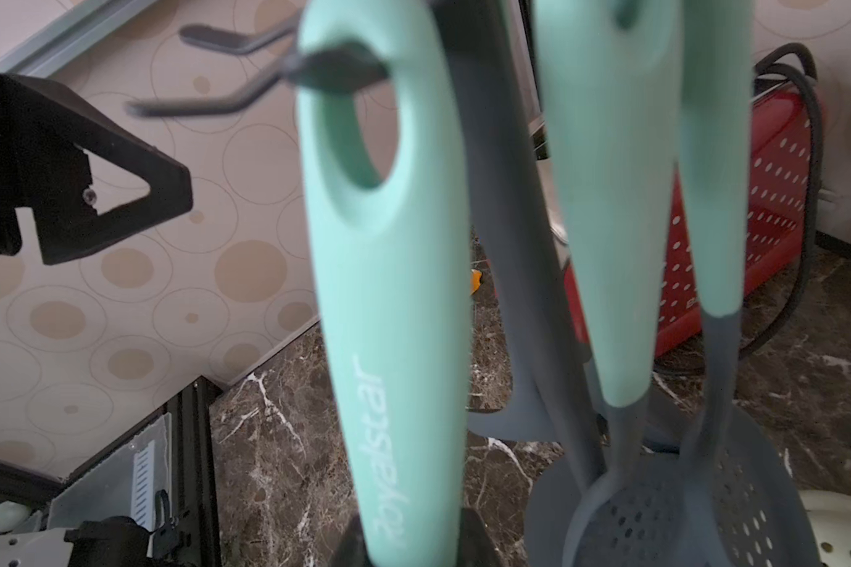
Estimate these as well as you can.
The Euclidean distance from the gripper fingertips to the skimmer seen at [387, 313] is 6.4 centimeters.
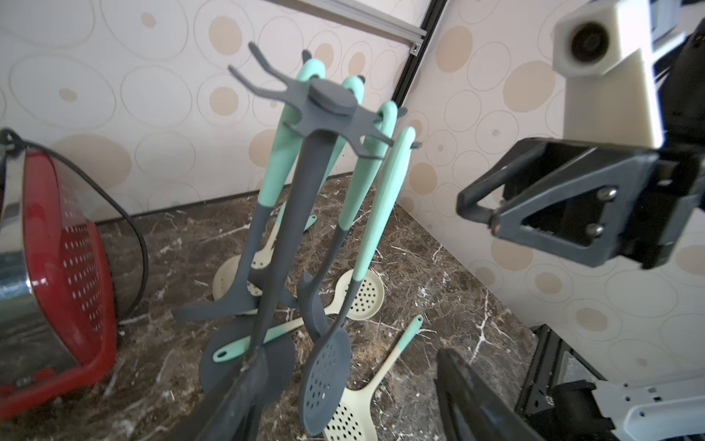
The Euclidean distance from the gripper fingertips to the rack seen at [331, 100] is 11.1 centimeters.
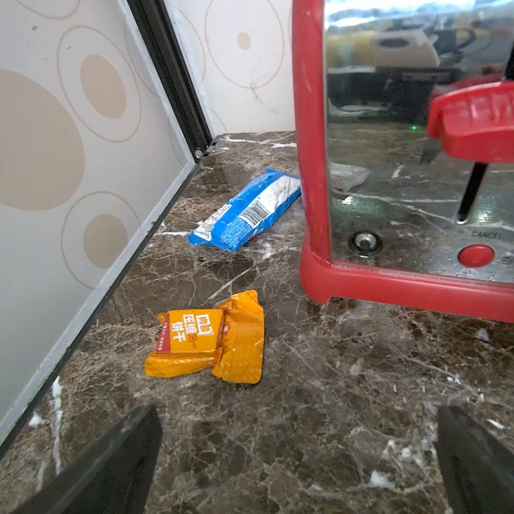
The Euclidean distance from the gripper fingertips to the blue packet seen at [246, 212] is 19.8 centimeters.
